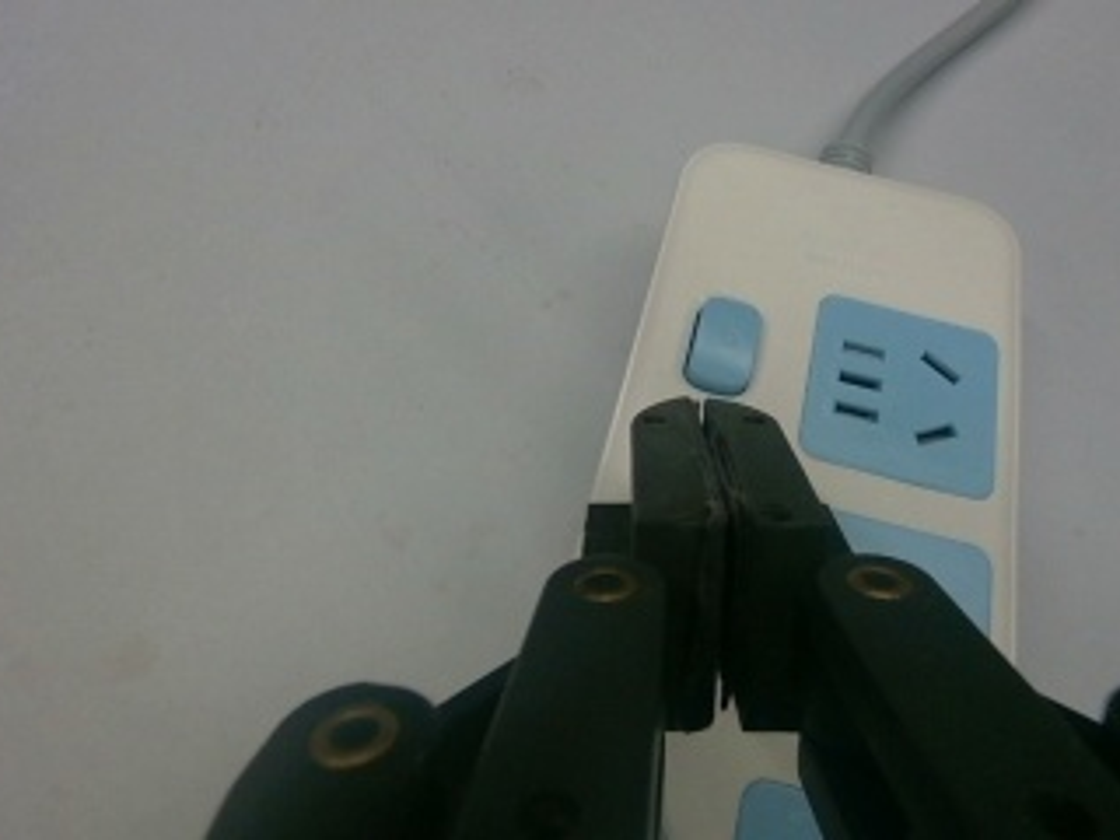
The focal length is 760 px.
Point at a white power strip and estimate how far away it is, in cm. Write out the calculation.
Pixel: (831, 306)
Edges: (638, 329), (1015, 434)
Span in pixels = sqrt((1015 - 638)^2 + (434 - 329)^2) = 391 px
Physical span ≈ 6.9 cm
Distance = focal length * physical span / span in pixels = 760 * 6.9 / 391 = 13.4 cm
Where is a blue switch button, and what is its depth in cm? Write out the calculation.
Pixel: (729, 323)
Edges: (690, 339), (755, 353)
Span in pixels = sqrt((755 - 690)^2 + (353 - 339)^2) = 66 px
Physical span ≈ 1.2 cm
Distance = focal length * physical span / span in pixels = 760 * 1.2 / 66 = 13.8 cm
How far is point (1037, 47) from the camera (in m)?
0.22
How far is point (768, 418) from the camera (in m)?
0.10
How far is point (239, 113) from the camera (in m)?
0.19
